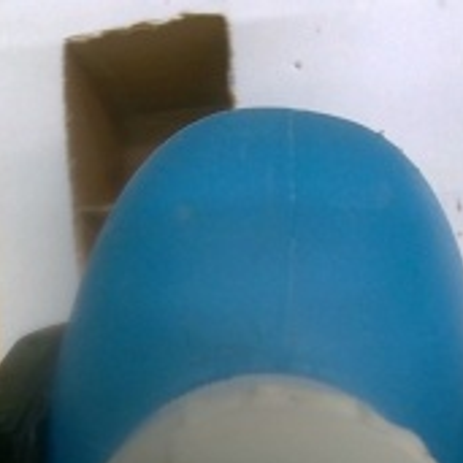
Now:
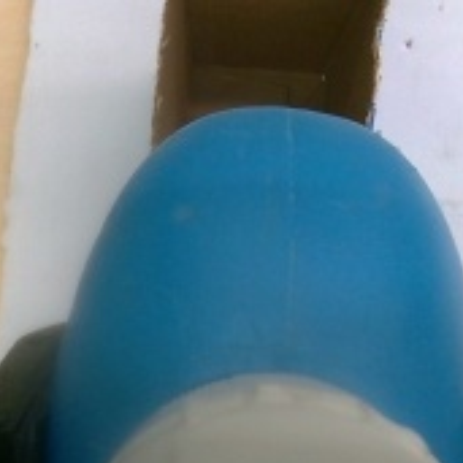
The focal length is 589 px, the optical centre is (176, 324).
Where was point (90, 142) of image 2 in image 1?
[48, 195]
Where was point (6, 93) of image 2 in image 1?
out of view
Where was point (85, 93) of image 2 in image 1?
[37, 156]
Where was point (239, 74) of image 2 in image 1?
[159, 118]
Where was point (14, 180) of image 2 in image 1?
out of view
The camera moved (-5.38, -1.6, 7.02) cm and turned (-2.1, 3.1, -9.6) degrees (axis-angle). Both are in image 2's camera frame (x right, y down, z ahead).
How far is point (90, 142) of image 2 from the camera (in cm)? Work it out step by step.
Same point in image 1: (48, 195)
Lens distortion: small
With the camera's turn undone = (48, 195) rotated by (2.1, -3.1, 9.6) degrees = (39, 148)
Parallax in x = 39 - 90 = -51 px
Pixels from centre = 39 - 176 = -137 px
Depth = (focal length × move right - pixels from centre × move ahead) / parallax = (589 × (-5.38) - (-137) × 7.02) / (-51) = (-3168.82 - (-961.74)) / (-51) = -2207.08 / (-51) = 43.3 cm
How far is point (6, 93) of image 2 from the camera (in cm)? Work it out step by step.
Same point in image 1: out of view, so can't triangulate
Depth ≈ 44.0 cm
